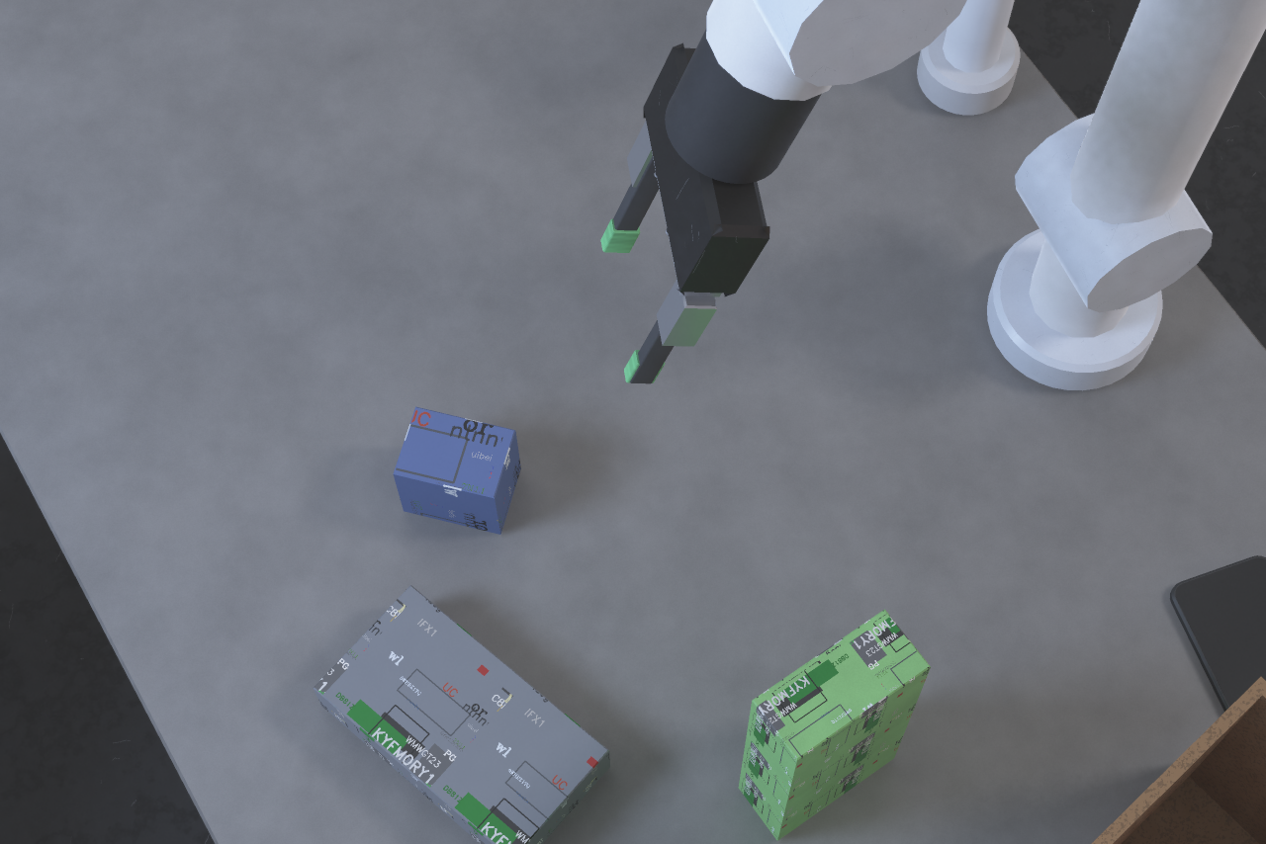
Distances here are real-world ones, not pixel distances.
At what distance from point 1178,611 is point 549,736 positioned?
1.319ft

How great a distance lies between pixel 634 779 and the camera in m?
1.27

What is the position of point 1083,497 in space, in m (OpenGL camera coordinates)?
(0.290, -0.049, -1.350)

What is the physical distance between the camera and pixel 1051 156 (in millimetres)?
1255

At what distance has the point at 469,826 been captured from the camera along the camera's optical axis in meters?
1.24

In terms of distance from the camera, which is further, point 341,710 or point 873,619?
point 341,710

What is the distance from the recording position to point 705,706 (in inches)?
50.96

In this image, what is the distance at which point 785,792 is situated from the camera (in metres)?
1.16

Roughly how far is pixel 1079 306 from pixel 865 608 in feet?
0.77

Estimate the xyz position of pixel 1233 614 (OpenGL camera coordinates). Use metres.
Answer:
(0.375, -0.120, -1.308)

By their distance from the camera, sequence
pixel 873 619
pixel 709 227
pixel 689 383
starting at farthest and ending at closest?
pixel 689 383, pixel 873 619, pixel 709 227

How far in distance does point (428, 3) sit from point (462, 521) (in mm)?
408

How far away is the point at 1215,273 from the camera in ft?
7.11

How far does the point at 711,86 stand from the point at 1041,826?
557 mm

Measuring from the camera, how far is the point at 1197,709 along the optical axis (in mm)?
1292

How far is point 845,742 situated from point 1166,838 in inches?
9.77

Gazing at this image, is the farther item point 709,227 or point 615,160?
point 615,160

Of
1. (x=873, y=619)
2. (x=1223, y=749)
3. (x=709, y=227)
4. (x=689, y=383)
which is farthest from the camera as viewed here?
(x=689, y=383)

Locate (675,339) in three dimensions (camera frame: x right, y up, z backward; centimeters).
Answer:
(2.1, 4.1, -103.3)

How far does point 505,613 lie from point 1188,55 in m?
0.54

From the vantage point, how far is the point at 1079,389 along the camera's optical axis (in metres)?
1.38

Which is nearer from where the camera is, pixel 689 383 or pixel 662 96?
pixel 662 96

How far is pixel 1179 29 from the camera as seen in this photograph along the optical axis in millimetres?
1066
